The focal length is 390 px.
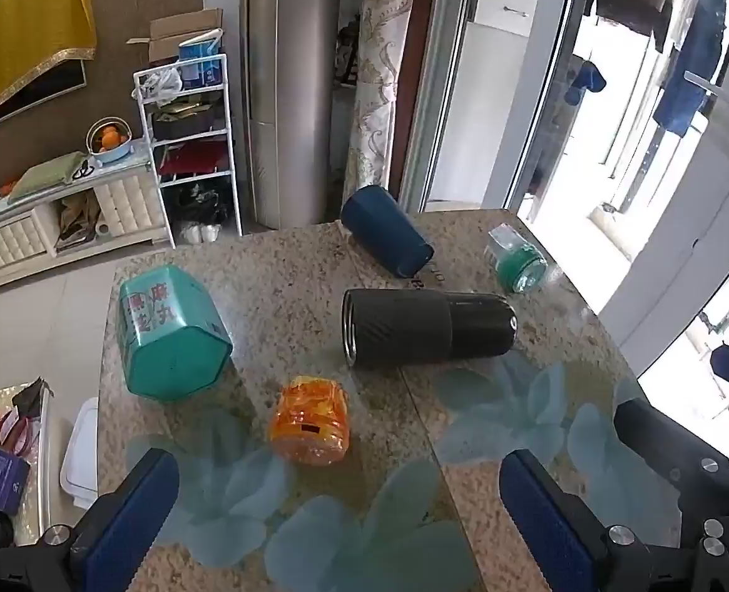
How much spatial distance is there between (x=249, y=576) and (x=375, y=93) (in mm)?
1243

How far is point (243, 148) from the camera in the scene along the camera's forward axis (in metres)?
1.301

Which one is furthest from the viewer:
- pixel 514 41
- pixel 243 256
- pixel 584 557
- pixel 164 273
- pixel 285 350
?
pixel 514 41

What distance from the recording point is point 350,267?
437 mm

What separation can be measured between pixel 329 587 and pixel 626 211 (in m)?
2.528

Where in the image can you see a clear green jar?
(517, 258)

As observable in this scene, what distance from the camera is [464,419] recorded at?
12.74 inches

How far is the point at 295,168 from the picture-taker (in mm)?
1310

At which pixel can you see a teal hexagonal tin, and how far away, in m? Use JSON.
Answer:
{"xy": [171, 333], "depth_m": 0.250}

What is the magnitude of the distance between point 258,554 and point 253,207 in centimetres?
141.9

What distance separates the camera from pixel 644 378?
0.596m

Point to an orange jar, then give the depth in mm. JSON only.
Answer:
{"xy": [310, 421], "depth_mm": 244}

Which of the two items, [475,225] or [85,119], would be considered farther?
[85,119]

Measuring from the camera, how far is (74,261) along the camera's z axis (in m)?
1.350

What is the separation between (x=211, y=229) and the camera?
4.572ft

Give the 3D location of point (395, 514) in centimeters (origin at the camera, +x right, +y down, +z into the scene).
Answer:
(2.6, 16.7, 25.9)

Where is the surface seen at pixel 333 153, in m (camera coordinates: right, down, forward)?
(-0.118, -0.567, 1.437)

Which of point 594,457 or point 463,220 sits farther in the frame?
point 463,220

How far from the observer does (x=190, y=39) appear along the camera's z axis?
0.930 m

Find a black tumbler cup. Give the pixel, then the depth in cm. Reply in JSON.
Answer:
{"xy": [425, 327], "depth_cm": 31.1}

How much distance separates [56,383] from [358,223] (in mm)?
1232

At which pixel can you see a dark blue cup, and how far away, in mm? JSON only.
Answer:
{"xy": [387, 230], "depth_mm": 410}
